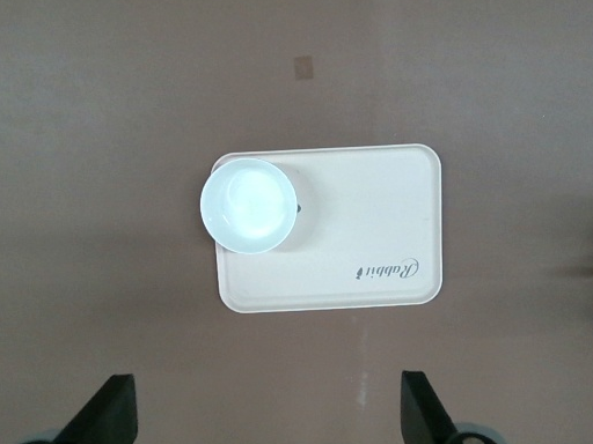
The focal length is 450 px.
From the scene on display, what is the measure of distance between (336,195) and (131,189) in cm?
27.7

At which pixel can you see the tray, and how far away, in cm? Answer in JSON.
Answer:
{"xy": [389, 207], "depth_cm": 60.7}

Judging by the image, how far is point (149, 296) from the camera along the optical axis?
629 mm

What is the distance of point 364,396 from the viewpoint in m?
0.650

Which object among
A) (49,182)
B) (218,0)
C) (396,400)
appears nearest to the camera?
(218,0)

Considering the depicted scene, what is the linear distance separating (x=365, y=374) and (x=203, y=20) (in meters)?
0.531

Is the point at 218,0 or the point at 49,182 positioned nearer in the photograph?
the point at 218,0

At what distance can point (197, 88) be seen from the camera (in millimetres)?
585

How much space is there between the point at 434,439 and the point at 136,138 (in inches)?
22.29

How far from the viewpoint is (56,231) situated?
61.5 centimetres

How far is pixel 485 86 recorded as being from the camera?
58.3 cm

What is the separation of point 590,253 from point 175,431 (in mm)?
642

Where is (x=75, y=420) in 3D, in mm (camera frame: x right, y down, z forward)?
(-59, 53, 121)

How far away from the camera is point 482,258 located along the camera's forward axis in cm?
61.9

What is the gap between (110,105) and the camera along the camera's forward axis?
589 millimetres

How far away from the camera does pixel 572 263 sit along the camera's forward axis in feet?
2.033

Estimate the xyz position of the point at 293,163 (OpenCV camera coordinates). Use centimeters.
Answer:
(-0.4, -7.8, 59.8)
